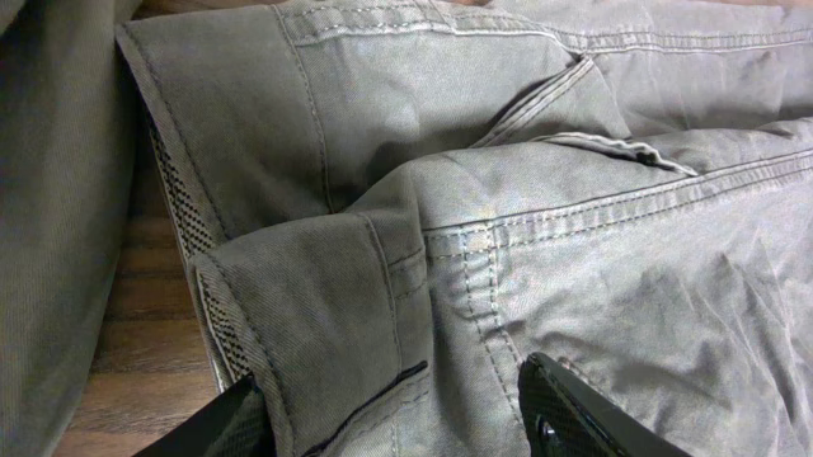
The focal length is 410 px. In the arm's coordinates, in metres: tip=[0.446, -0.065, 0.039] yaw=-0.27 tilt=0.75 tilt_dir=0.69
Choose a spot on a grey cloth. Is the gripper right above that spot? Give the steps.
Grey cloth: pixel (489, 184)
Going straight down, the gripper lands at: (392, 369)
Error right in the picture ≈ 0.037 m
Error up in the picture ≈ 0.053 m
Picture right, in the arm's axes = (cos(yaw), sin(yaw)) = (cos(-0.27), sin(-0.27)) = (0.964, -0.267)
Picture up, in the arm's axes = (-sin(yaw), cos(yaw)) = (0.267, 0.964)
Move = error right × picture right + error up × picture up = 0.037 × (0.964, -0.267) + 0.053 × (0.267, 0.964) = (0.050, 0.041) m
New position = tip + move = (0.446, -0.065) + (0.050, 0.041) = (0.496, -0.024) m
Distance to move = √(0.050² + 0.041²) = 0.065 m
Lined up (within 0.02 m)? 0.065 ≥ 0.02, so no
